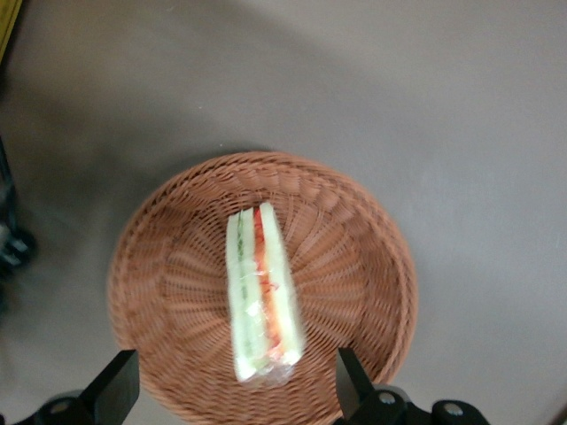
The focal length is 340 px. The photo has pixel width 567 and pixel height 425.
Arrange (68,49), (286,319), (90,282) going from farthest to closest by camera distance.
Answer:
(90,282), (68,49), (286,319)

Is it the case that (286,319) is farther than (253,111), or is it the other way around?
(253,111)

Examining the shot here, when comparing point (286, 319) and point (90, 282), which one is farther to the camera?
point (90, 282)

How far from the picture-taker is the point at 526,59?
0.328 m

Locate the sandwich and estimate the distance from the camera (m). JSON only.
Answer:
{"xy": [263, 296], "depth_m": 0.282}

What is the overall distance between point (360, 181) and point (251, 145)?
115 millimetres

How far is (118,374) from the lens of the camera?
0.400 feet

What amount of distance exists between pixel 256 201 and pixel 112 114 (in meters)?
0.165

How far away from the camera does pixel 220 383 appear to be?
13.72 inches

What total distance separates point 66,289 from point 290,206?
0.826 ft

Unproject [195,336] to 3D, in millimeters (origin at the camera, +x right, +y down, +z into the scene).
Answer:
(-93, 123, 351)

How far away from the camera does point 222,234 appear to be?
340 millimetres

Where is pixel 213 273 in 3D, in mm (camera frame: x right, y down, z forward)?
(-73, 56, 346)

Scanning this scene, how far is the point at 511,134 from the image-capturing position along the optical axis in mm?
340

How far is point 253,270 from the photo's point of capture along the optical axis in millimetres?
289

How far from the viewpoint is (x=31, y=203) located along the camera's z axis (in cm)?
34.4

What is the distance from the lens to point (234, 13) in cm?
32.2

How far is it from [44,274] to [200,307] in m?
0.168
